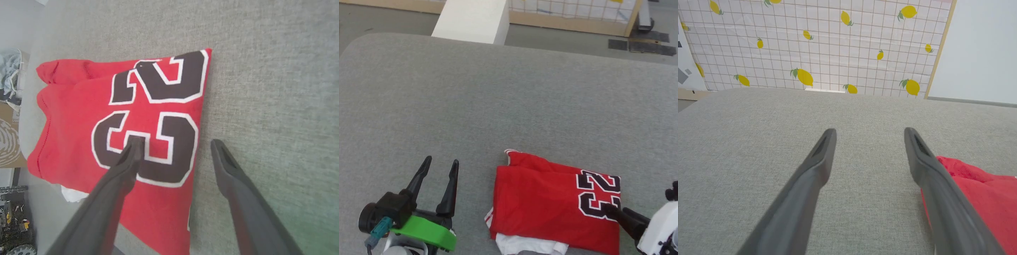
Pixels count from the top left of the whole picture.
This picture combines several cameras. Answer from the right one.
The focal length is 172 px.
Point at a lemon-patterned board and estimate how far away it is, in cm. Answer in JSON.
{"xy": [814, 46], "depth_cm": 84.3}
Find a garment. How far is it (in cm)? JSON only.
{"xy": [1008, 208], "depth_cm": 16.8}
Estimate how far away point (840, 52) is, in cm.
85.9
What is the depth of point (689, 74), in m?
0.923
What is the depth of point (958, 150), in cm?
28.1
